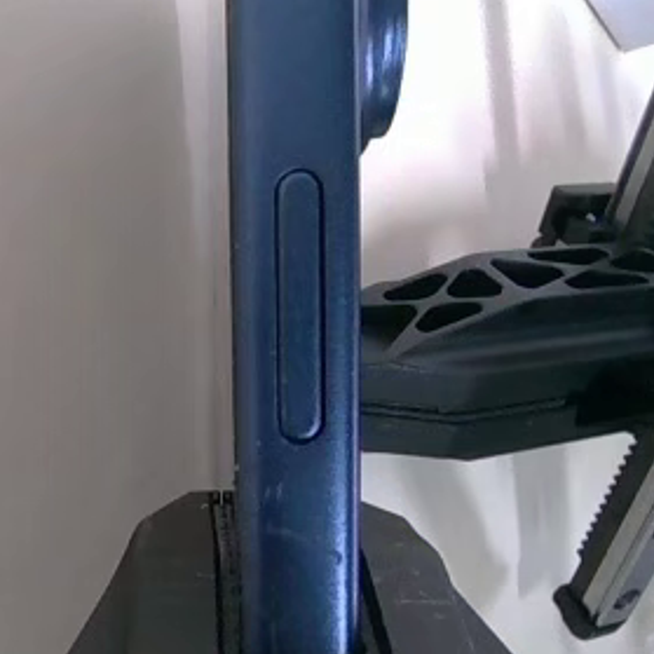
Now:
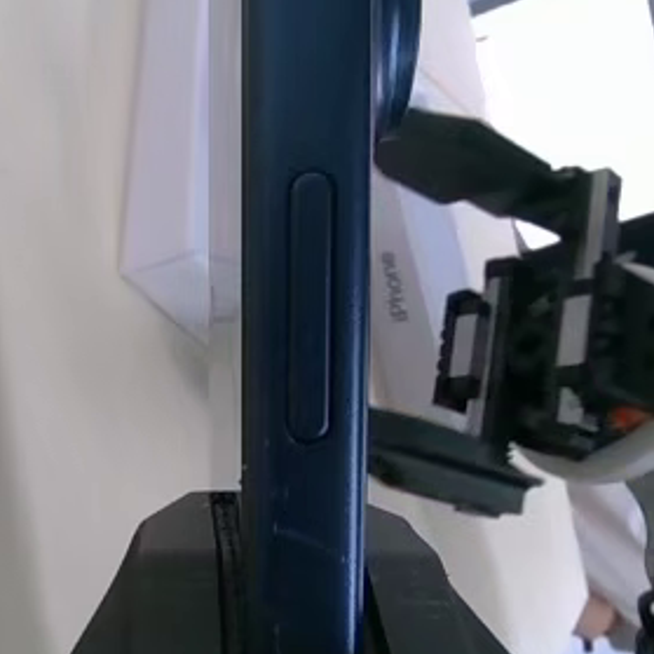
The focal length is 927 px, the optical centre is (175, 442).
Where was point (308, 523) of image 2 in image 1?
moved
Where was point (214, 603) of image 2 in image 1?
on the gripper
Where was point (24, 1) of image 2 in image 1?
out of view
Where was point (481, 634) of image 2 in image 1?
on the gripper
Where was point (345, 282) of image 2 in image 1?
on the gripper
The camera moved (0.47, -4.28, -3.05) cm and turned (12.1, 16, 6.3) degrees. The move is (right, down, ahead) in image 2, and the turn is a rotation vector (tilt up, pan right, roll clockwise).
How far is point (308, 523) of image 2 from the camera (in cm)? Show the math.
In image 1: it moved, so can't triangulate
Estimated depth ≈ 6.5 cm
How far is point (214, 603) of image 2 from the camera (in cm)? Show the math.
In image 1: it moves with the camera, so can't triangulate
Estimated depth ≈ 7.3 cm
